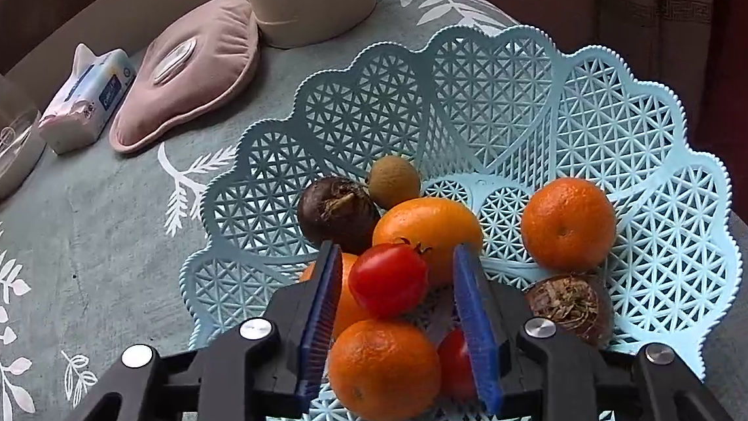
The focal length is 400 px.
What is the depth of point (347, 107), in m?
0.22
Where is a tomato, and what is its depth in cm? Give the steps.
Position in the image: (387, 279)
Edges: (356, 300), (424, 259)
Apparent size = √((424 - 356)² + (300 - 259)²) = 79 px
Physical size ≈ 2.7 cm
Depth = focal length × physical size / apparent size = 400 × 2.7 / 79 = 13.7 cm
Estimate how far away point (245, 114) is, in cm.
30.2
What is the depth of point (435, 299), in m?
0.17
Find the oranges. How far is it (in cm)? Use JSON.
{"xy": [384, 369], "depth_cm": 11.2}
